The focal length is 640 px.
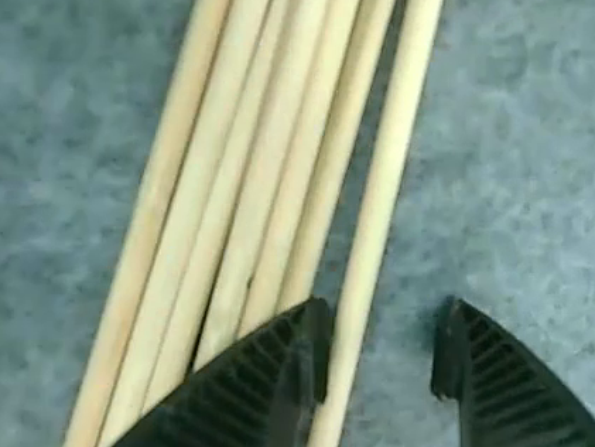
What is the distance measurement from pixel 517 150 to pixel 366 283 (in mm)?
37

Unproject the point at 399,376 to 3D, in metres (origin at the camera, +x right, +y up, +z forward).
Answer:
(0.020, -0.030, 0.123)

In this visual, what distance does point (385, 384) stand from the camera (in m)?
0.124

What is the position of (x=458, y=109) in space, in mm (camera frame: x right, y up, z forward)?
(29, 21, 113)

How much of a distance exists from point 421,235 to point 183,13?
58mm

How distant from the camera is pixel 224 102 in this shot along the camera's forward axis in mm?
114

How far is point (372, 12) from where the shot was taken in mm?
109

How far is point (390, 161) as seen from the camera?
0.113 meters

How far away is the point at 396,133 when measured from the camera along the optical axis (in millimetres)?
112

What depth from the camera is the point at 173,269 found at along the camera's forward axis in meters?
0.119

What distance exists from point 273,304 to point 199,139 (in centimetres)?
3.3

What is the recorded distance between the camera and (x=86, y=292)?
0.412ft

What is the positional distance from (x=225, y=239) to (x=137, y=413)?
0.037 meters

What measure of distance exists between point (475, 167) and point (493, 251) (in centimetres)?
1.6

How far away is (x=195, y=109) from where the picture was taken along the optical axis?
116 millimetres

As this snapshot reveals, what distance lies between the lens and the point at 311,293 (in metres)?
0.123

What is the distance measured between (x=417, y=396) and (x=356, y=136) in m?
0.052

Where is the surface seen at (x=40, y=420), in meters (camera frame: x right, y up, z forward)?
(-0.049, -0.038, 0.132)
